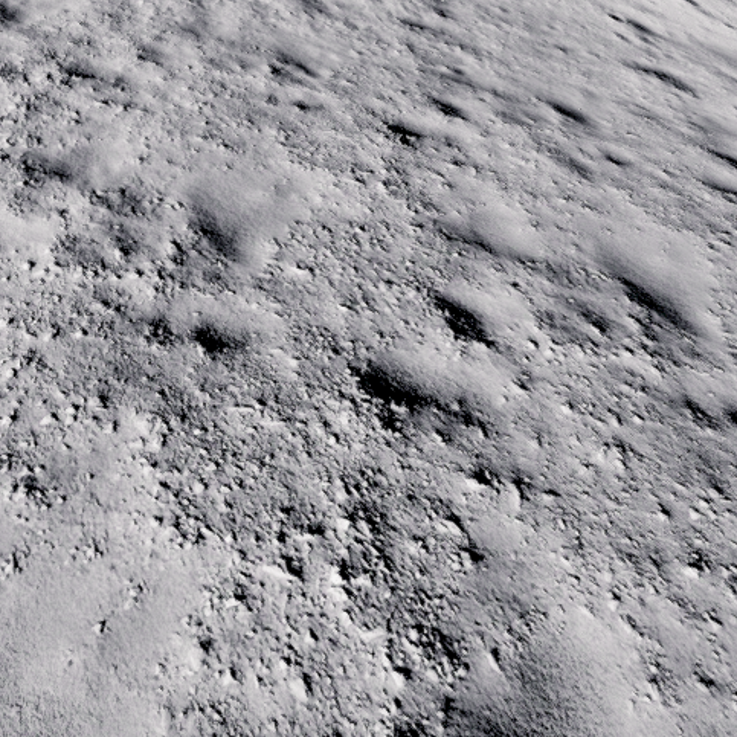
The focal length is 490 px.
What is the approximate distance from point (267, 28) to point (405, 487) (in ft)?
26.5

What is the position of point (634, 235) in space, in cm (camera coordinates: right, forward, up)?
(285, 536, 143)

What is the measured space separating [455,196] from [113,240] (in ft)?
11.3

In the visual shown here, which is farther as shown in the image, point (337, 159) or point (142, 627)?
point (337, 159)

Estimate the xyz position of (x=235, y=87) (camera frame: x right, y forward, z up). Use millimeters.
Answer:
(-1726, 6362, 3631)

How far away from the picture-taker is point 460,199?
537 cm

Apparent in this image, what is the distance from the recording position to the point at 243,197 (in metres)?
4.84

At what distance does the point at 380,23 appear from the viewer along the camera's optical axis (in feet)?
28.6

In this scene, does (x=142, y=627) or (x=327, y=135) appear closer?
(x=142, y=627)

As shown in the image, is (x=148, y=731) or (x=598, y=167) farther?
(x=598, y=167)

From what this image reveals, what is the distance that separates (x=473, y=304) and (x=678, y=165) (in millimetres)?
4618

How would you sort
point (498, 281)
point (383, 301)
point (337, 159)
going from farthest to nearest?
1. point (337, 159)
2. point (498, 281)
3. point (383, 301)

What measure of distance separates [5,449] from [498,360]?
3.38 meters

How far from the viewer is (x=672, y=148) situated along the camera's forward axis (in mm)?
7088

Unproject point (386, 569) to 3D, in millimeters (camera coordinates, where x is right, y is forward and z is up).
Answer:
(97, 2645, -1101)

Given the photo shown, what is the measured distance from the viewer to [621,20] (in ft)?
35.4

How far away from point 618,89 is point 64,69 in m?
8.35

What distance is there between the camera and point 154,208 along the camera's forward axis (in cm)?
453

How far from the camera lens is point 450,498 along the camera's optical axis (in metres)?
2.99

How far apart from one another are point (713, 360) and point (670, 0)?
497 inches

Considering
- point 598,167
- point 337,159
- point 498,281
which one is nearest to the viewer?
point 498,281

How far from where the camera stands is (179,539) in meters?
2.60

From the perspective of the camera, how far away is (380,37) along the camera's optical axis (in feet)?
27.3
